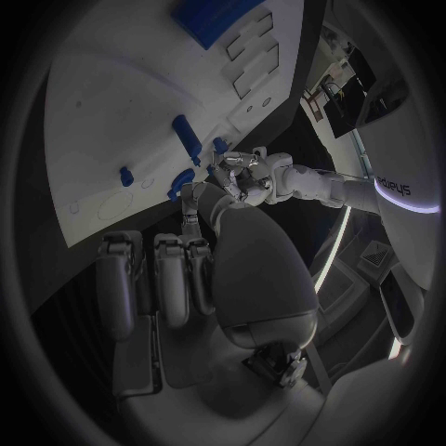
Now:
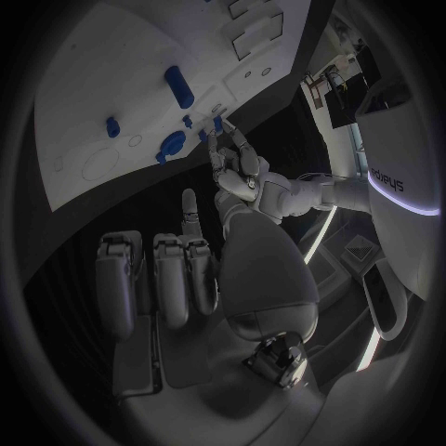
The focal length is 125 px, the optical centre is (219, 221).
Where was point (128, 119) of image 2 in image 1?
[141, 166]
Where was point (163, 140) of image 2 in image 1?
[174, 179]
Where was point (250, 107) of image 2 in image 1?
[254, 136]
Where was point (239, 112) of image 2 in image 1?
[243, 143]
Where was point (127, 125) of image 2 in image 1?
[139, 172]
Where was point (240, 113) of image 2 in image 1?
[244, 144]
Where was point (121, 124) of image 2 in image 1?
[133, 172]
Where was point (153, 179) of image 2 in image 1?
[165, 214]
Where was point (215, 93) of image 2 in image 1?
[219, 131]
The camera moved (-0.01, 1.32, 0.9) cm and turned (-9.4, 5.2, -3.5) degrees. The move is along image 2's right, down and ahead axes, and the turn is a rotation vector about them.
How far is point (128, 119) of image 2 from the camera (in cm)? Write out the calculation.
Match in image 1: (141, 166)
Lens distortion: too large to triangulate
Depth ~ 10.3 cm
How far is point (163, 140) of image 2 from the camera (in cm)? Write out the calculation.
Match in image 1: (174, 179)
Lens distortion: too large to triangulate
Depth ~ 22.4 cm
